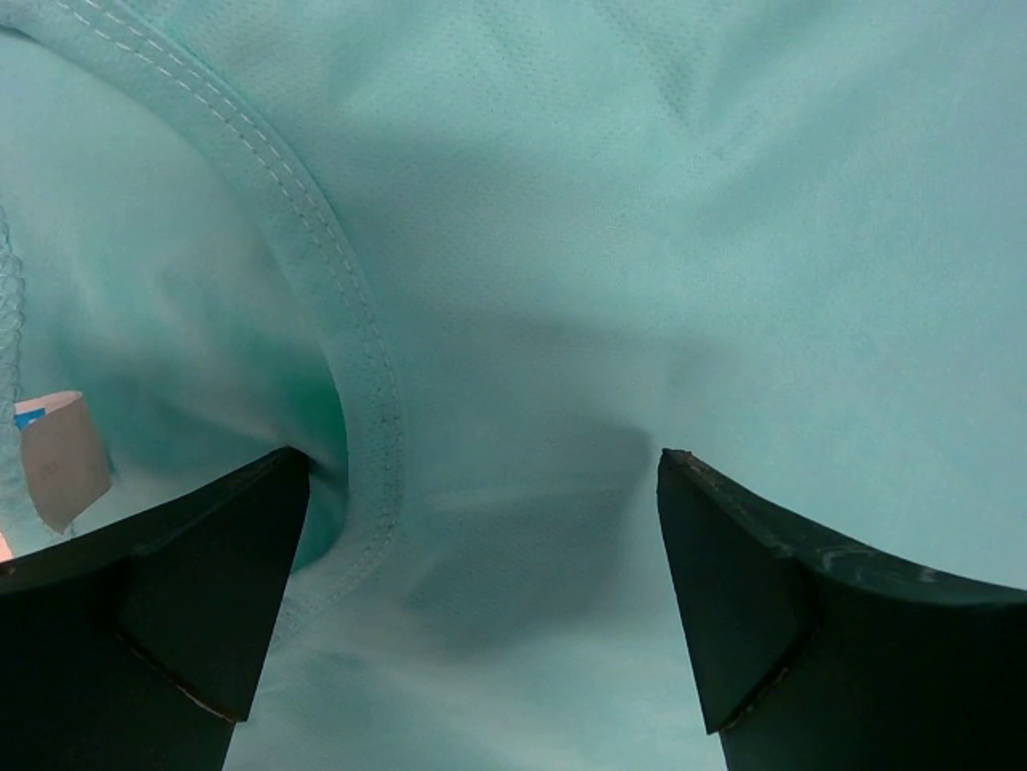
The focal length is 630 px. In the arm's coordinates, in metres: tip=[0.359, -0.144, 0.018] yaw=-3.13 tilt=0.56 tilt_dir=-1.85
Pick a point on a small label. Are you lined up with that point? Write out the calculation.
Small label: pixel (58, 458)
Spot straight below the gripper: (478, 462)
Offset right in the picture: about -0.086 m
Offset up in the picture: about 0.012 m
Picture right, in the arm's axes = (cos(yaw), sin(yaw)) = (cos(-3.13), sin(-3.13)) = (-1.000, -0.012)
Picture up, in the arm's axes = (-sin(yaw), cos(yaw)) = (0.012, -1.000)
Move = offset right * picture right + offset up * picture up = -0.086 * (-1.000, -0.012) + 0.012 * (0.012, -1.000) = (0.086, -0.011) m
Target = tip + move = (0.359, -0.144) + (0.086, -0.011) = (0.445, -0.155) m
Length of the move = sqrt(0.086^2 + (-0.011)^2) = 0.087 m
Lined up (within 0.02 m)? 0.087 >= 0.02, so no
